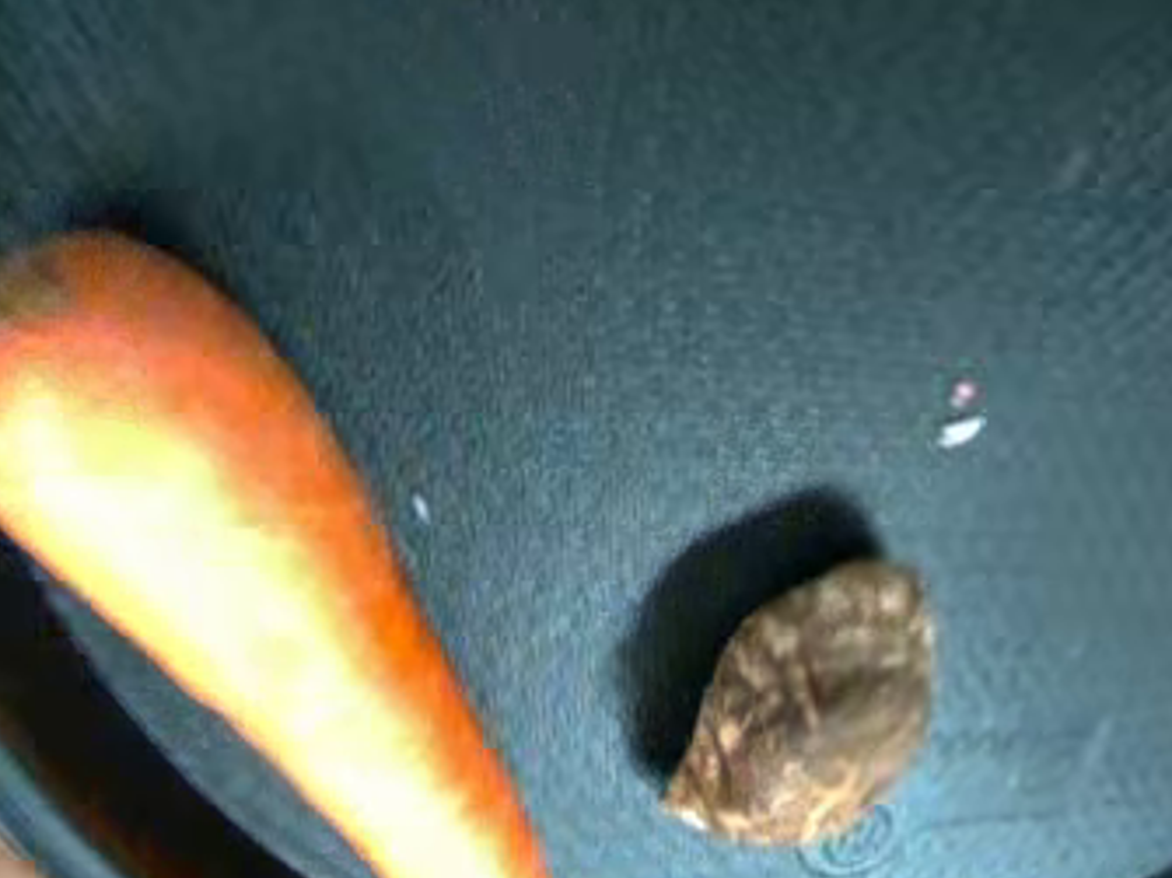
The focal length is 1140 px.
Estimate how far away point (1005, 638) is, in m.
0.21
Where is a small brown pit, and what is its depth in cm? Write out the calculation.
Position in the image: (806, 697)
Endpoints: (764, 843), (878, 558)
Span in the image = sqrt((878 - 764)^2 + (843 - 558)^2) = 307 px
Real span ≈ 4.8 cm
Distance = focal length * real span / span in the image = 1140 * 4.8 / 307 = 17.8 cm
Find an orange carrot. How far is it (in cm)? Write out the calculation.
Position in the image: (232, 578)
Endpoints: (186, 694), (369, 511)
Span in the image = sqrt((369 - 186)^2 + (694 - 511)^2) = 259 px
Real span ≈ 3.0 cm
Distance = focal length * real span / span in the image = 1140 * 3.0 / 259 = 13.2 cm
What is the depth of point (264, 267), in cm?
13.5
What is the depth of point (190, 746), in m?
0.16
